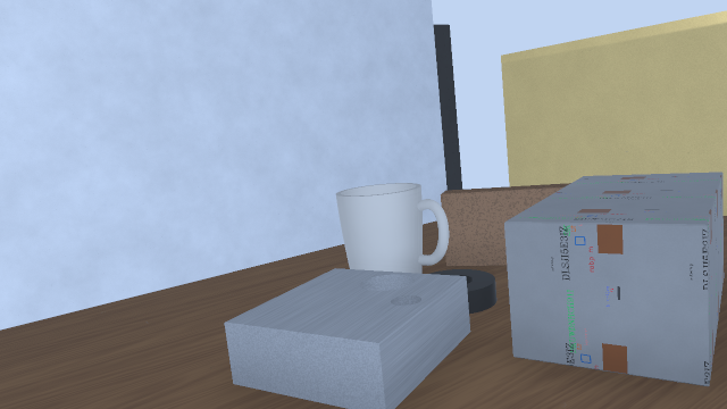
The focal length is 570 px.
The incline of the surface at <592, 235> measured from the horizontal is 90 degrees.
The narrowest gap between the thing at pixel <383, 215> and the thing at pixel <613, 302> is 4.3 inches.
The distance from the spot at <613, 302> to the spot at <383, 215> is 9.4 inches.
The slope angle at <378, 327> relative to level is 0 degrees.
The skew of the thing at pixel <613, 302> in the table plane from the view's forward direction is 35 degrees.
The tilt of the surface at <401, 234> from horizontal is 85 degrees.
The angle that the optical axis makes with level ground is 8 degrees.
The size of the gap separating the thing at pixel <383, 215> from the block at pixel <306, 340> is 2.5 inches.
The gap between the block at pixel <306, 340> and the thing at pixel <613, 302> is 1.7 inches.
